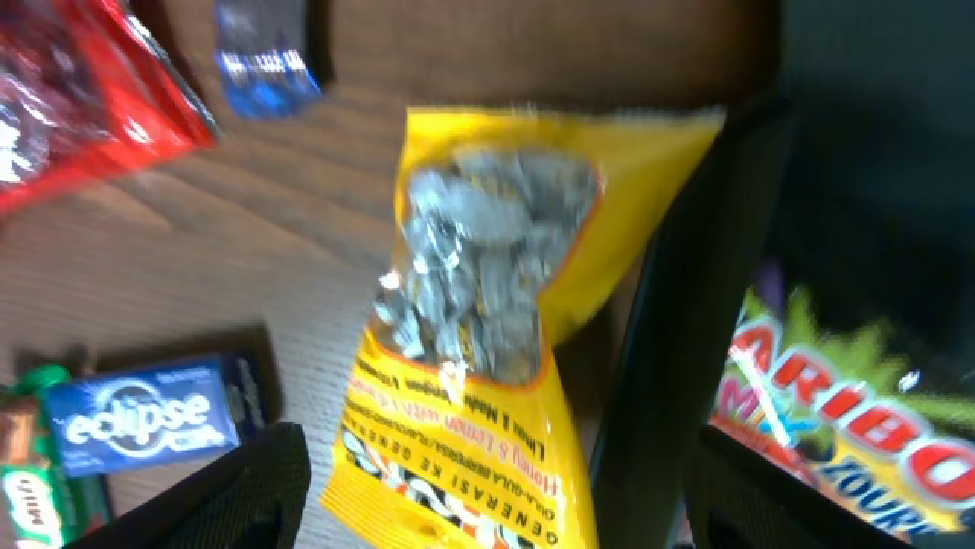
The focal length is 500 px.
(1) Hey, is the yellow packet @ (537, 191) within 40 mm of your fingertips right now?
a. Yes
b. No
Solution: b.
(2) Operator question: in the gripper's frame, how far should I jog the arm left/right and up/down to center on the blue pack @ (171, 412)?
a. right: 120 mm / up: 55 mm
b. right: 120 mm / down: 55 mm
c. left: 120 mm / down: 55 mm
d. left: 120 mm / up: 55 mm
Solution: c.
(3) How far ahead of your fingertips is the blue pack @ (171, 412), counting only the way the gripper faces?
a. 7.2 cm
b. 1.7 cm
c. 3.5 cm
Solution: a.
